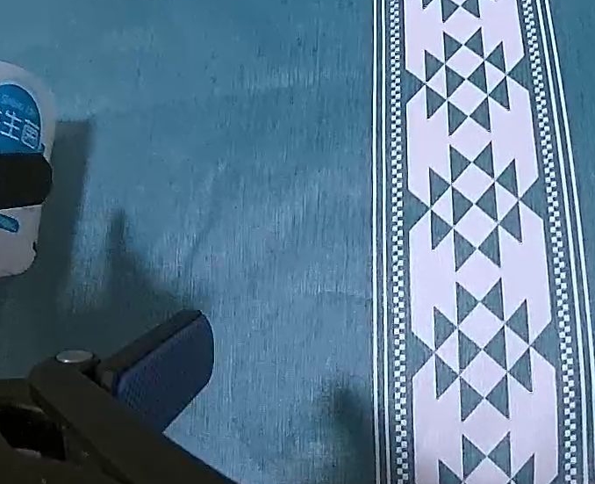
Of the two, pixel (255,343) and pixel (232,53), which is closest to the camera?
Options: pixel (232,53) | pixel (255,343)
pixel (255,343)
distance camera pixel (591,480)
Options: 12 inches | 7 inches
7 inches
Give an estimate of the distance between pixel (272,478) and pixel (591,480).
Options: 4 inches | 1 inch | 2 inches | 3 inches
4 inches
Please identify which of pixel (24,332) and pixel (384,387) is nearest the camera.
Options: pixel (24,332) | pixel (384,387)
pixel (384,387)
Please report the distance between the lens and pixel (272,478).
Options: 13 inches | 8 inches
8 inches
